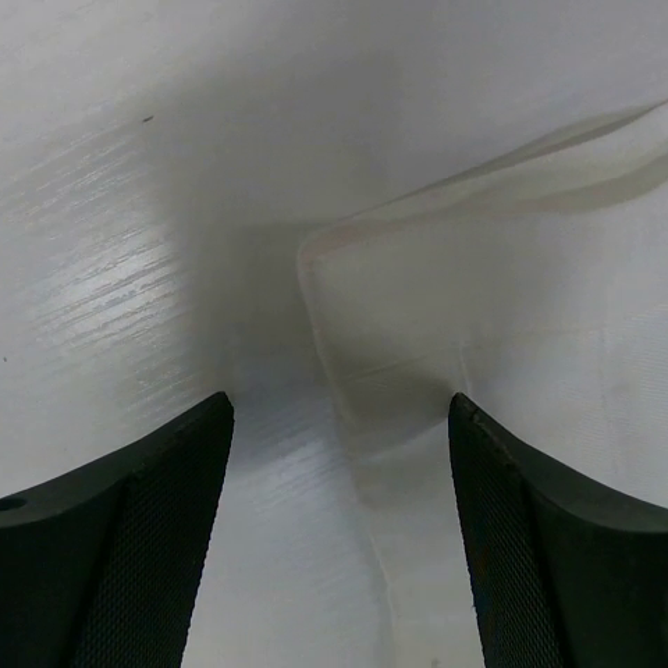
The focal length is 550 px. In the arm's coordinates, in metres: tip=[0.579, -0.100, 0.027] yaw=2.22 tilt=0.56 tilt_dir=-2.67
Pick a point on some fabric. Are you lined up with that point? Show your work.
Fabric: at (604, 285)
Where the gripper would land: (335, 392)
Offset right in the picture ≈ 0.075 m
Offset up in the picture ≈ 0.030 m
Picture right, in the arm's axes = (cos(yaw), sin(yaw)) = (cos(2.22), sin(2.22)) = (-0.605, 0.797)
Picture up, in the arm's axes = (-sin(yaw), cos(yaw)) = (-0.797, -0.605)
Move = offset right · picture right + offset up · picture up = 0.075 · (-0.605, 0.797) + 0.030 · (-0.797, -0.605) = (-0.069, 0.042) m
Target = tip + move = (0.579, -0.100) + (-0.069, 0.042) = (0.510, -0.058) m
Distance to move = √((-0.069)² + 0.042²) = 0.081 m
Lined up (within 0.02 m)? 0.081 ≥ 0.02, so no
